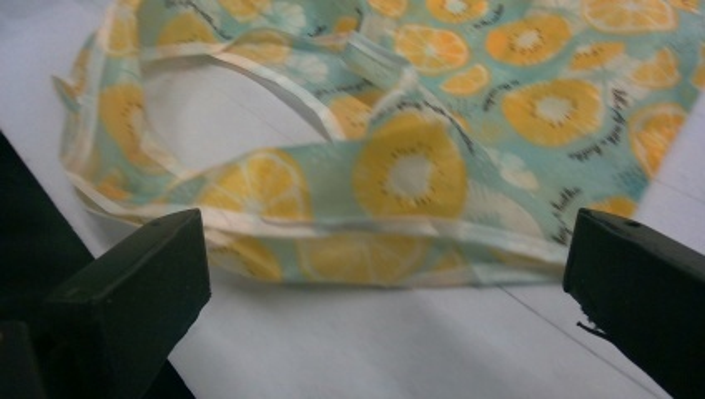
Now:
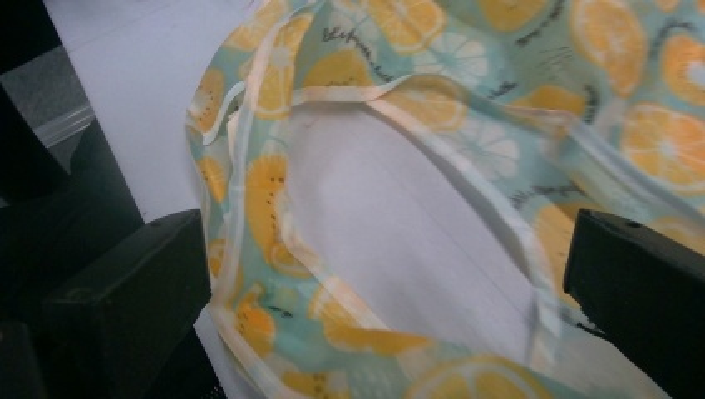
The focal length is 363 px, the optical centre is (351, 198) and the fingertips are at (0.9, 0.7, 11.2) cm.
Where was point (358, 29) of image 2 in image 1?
[199, 2]
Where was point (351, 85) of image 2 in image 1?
[196, 41]
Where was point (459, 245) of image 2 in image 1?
[279, 130]
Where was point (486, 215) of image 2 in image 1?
[297, 107]
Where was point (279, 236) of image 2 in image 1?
[138, 144]
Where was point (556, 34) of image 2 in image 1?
out of view
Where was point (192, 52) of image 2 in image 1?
[70, 43]
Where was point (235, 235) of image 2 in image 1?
[88, 125]
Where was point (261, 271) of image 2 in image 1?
[123, 165]
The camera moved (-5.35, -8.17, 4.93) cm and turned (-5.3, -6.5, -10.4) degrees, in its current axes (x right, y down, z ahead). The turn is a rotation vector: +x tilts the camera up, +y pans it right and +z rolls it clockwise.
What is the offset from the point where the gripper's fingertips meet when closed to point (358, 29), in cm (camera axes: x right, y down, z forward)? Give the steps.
In image 1: (199, 2)
Lens distortion: small
Without the rotation = (199, 2) rotated by (5.3, 6.5, 10.4) degrees = (279, -57)
Disparity in y = -57 − 29 = -86 px
Pixels from centre = -57 − 198 = -255 px
Depth = (focal length × move down − pixels from centre × move ahead) ÷ disparity = (363 × (-8.17) − (-255) × 4.93) ÷ (-86) = (-2965.71 − (-1257.15)) ÷ (-86) = -1708.56 ÷ (-86) = 19.9 cm
Right of the camera = (x − centre x) × depth ÷ focal length = (358 − 351) × 19.9 ÷ 363 = 0.4 cm
Down from the camera = (y − centre y) × depth ÷ focal length = (29 − 198) × 19.9 ÷ 363 = -9.3 cm
Offset = (right, down, depth) − fingertips = (0.4, -9.3, 19.9) − (0.9, 0.7, 11.2) = (-0.5, -10.0, 8.7) cm
If I closed now, would that point be between the fingertips? no
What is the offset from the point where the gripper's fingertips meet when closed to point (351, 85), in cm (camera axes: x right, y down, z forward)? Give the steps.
In image 1: (196, 41)
Lens distortion: small
Without the rotation = (196, 41) rotated by (5.3, 6.5, 10.4) degrees = (270, -16)
Disparity in y = -16 − 85 = -101 px
Pixels from centre = -16 − 198 = -214 px
Depth = (focal length × move down − pixels from centre × move ahead) ÷ disparity = (363 × (-8.17) − (-214) × 4.93) ÷ (-101) = (-2965.71 − (-1055.02)) ÷ (-101) = -1910.69 ÷ (-101) = 18.9 cm
Right of the camera = (x − centre x) × depth ÷ focal length = (351 − 351) × 18.9 ÷ 363 = 0.0 cm
Down from the camera = (y − centre y) × depth ÷ focal length = (85 − 198) × 18.9 ÷ 363 = -5.9 cm
Offset = (right, down, depth) − fingertips = (0.0, -5.9, 18.9) − (0.9, 0.7, 11.2) = (-0.9, -6.6, 7.7) cm
If I closed now, would that point be between the fingertips? no
